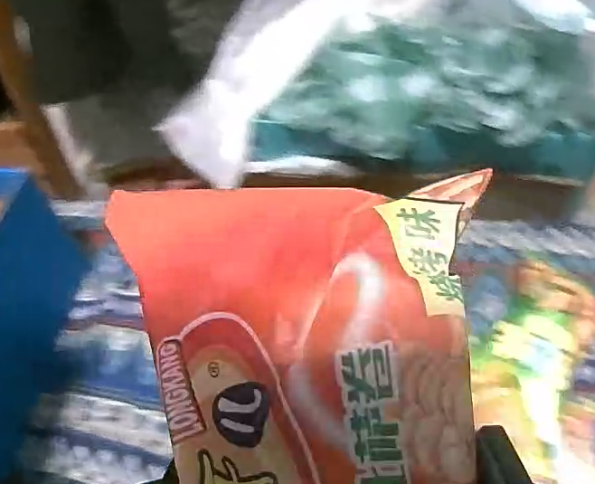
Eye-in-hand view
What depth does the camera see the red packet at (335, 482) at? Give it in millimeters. 90
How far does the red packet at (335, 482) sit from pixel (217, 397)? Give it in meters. 0.026
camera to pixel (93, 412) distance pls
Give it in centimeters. 32.7
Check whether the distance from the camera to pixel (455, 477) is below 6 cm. Nope.
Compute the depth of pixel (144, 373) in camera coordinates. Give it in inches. 13.6
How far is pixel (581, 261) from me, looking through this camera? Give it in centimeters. 35.6
